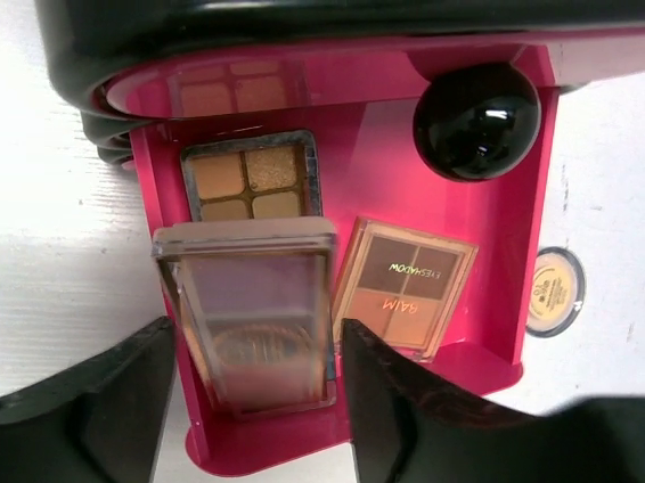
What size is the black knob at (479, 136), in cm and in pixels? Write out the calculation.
Actual span ≈ 2.8 cm
Edge pixels: (465, 69), (489, 178)
Span in pixels = √((489 - 465)² + (178 - 69)²) = 112 px
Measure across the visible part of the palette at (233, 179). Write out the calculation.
Actual span ≈ 5.0 cm
Edge pixels: (186, 185), (316, 171)
Span in pixels = √((316 - 186)² + (185 - 171)²) = 131 px
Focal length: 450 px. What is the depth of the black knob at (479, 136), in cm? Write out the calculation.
Distance from the camera = focal length × actual span / span in pixels = 450 × 2.8 / 112 = 11.2 cm
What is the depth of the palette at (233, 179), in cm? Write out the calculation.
Distance from the camera = focal length × actual span / span in pixels = 450 × 5.0 / 131 = 17.2 cm
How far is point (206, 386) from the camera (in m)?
0.182
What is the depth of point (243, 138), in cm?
16.7
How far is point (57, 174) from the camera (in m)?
0.226
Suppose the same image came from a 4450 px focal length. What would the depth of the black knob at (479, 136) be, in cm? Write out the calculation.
Distance from the camera = focal length × actual span / span in pixels = 4450 × 2.8 / 112 = 111.2 cm
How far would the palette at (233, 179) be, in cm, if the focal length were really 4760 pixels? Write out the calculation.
Distance from the camera = focal length × actual span / span in pixels = 4760 × 5.0 / 131 = 181.7 cm
